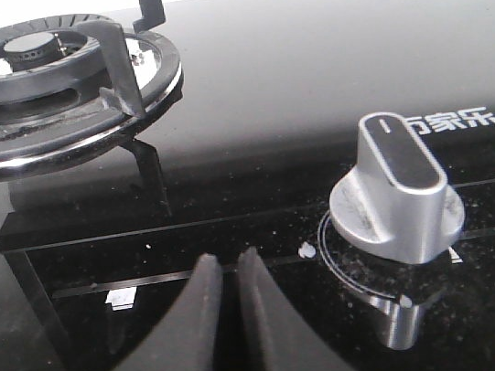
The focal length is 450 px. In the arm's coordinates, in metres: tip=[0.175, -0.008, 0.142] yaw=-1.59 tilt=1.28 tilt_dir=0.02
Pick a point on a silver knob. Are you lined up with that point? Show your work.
Silver knob: pixel (399, 187)
Where the gripper would land, going straight down: (241, 365)
Error right in the image ≈ 0.054 m
Error up in the image ≈ 0.036 m
Image right, in the arm's axes = (cos(yaw), sin(yaw)) = (cos(-1.59), sin(-1.59)) = (-0.019, -1.000)
Image up, in the arm's axes = (-sin(yaw), cos(yaw)) = (1.000, -0.019)
Move = error right × image right + error up × image up = 0.054 × (-0.019, -1.000) + 0.036 × (1.000, -0.019) = (0.035, -0.055) m
Target = tip + move = (0.175, -0.008) + (0.035, -0.055) = (0.210, -0.063) m
Length of the move = √(0.035² + (-0.055)²) = 0.065 m
Lined up (within 0.02 m)? 0.065 ≥ 0.02, so no
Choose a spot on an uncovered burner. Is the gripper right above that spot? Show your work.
Uncovered burner: pixel (37, 77)
Where the gripper would land, going straight down: (241, 365)
Error right in the image ≈ -0.115 m
Error up in the image ≈ 0.173 m
Image right, in the arm's axes = (cos(yaw), sin(yaw)) = (cos(-1.59), sin(-1.59)) = (-0.019, -1.000)
Image up, in the arm's axes = (-sin(yaw), cos(yaw)) = (1.000, -0.019)
Move = error right × image right + error up × image up = -0.115 × (-0.019, -1.000) + 0.173 × (1.000, -0.019) = (0.175, 0.112) m
Target = tip + move = (0.175, -0.008) + (0.175, 0.112) = (0.350, 0.104) m
Length of the move = √(0.175² + 0.112²) = 0.208 m
Lined up (within 0.02 m)? 0.208 ≥ 0.02, so no
